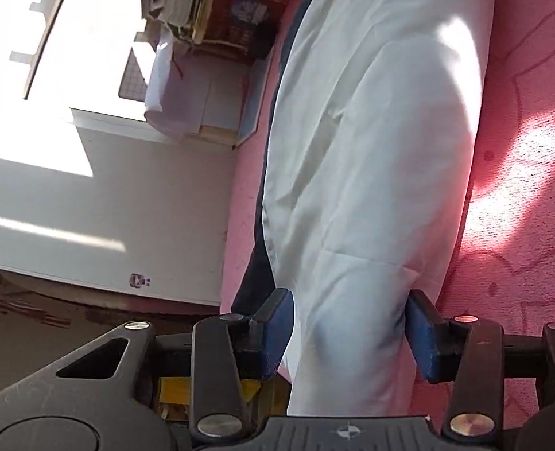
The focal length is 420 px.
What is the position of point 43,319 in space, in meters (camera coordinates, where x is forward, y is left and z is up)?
(1.133, 0.706, -0.285)

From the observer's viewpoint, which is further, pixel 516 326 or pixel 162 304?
pixel 162 304

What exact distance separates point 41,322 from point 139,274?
1.953 ft

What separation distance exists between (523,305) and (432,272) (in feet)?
0.157

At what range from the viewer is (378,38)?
6.36 inches

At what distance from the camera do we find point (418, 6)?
0.152 metres

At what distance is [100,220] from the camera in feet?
2.609

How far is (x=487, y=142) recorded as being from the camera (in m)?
0.187

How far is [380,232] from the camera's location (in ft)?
0.470

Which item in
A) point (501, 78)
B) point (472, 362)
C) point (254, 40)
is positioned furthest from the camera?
point (254, 40)

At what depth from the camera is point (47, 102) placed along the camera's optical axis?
789 millimetres

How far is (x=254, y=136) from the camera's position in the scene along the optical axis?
0.736 meters

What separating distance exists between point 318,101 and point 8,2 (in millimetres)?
995

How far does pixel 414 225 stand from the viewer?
0.142 metres

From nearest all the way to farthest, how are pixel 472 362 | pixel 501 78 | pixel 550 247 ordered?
pixel 472 362, pixel 550 247, pixel 501 78

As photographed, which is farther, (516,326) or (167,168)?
(167,168)

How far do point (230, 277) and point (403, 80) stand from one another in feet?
2.038

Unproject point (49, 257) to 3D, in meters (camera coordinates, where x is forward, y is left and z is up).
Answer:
(0.760, 0.451, -0.068)

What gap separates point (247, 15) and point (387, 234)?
0.693 m

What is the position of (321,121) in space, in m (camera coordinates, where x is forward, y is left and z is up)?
(0.191, -0.020, 0.047)

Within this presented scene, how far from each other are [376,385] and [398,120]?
0.305ft

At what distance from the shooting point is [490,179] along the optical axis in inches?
7.17
